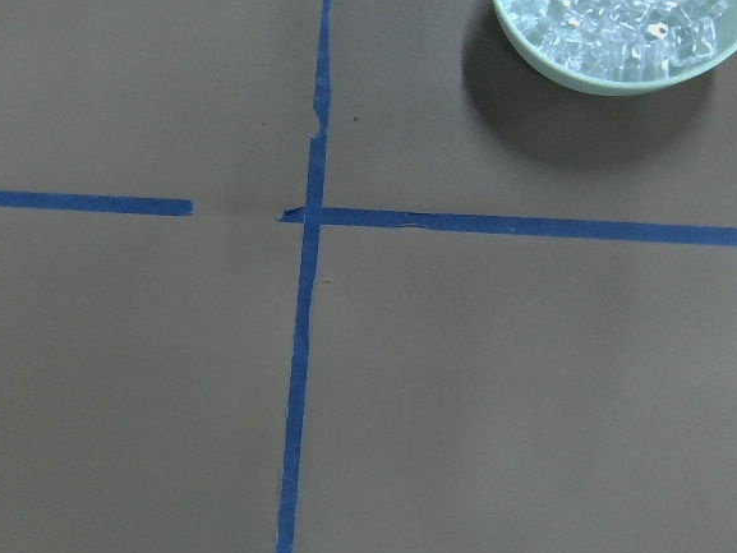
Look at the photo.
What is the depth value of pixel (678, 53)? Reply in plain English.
From the lens, pixel (678, 53) is about 28.7 cm away.
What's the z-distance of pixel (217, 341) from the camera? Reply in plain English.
Pixel (217, 341) is at a depth of 34.2 cm.
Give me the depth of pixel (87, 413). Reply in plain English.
The distance between the camera and pixel (87, 413) comes out to 34.9 cm.
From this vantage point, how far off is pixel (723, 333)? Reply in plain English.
Pixel (723, 333) lies at roughly 31.2 cm from the camera.
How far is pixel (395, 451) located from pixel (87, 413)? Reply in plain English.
The real-world distance between pixel (395, 451) and pixel (87, 413) is approximately 18.1 cm.
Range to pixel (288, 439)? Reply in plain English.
The depth of pixel (288, 439) is 33.5 cm.
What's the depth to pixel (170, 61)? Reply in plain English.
From the viewpoint of this photo, pixel (170, 61) is 35.4 cm away.
